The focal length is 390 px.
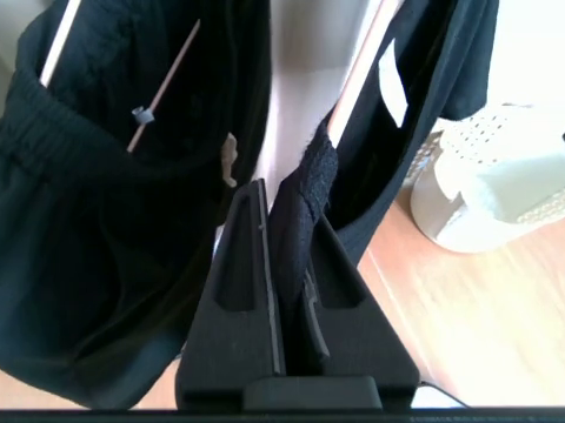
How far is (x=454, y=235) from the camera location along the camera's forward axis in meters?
1.261

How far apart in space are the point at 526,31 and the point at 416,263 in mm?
785

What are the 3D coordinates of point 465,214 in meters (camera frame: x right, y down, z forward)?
(0.511, 0.008, 1.126)

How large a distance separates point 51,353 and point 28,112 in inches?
6.11

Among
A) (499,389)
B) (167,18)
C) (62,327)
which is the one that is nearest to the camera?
(62,327)

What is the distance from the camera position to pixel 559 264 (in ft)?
4.488

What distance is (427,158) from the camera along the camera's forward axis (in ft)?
3.962

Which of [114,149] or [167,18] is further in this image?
[167,18]

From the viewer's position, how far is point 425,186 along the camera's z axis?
1.291 metres

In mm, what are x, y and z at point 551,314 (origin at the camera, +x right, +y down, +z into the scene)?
(848, 328, 1292)

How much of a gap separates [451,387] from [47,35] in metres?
1.318

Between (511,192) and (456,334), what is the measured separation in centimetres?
53.6

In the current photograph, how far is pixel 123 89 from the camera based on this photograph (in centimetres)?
28.0

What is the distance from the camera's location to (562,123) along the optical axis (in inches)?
47.31

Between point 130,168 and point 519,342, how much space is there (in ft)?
4.550

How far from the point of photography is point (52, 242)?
207 millimetres

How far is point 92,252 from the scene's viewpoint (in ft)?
0.787

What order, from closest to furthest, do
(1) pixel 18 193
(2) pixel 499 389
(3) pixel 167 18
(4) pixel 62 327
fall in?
(1) pixel 18 193 → (4) pixel 62 327 → (3) pixel 167 18 → (2) pixel 499 389

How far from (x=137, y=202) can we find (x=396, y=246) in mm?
1230

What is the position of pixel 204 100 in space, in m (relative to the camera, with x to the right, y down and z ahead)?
(-0.068, -0.097, 0.326)

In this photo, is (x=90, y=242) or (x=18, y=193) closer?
(x=18, y=193)

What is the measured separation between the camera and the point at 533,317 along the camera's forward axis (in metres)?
1.286

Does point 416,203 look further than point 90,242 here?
Yes
